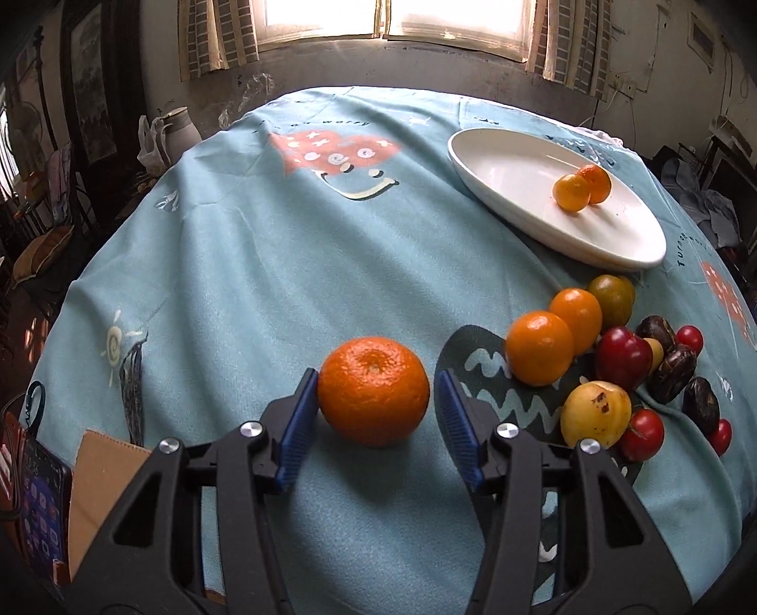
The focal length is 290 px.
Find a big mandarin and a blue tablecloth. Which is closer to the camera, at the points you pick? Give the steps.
Big mandarin: at (373, 390), depth ≈ 9.8 cm
Blue tablecloth: at (283, 265), depth ≈ 17.9 cm
Depths: 9.8 < 17.9
Closer: big mandarin
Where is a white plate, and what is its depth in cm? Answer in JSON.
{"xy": [511, 189], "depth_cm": 25.3}
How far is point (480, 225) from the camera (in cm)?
20.8
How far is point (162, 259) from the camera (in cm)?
17.6
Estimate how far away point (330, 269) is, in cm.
17.8
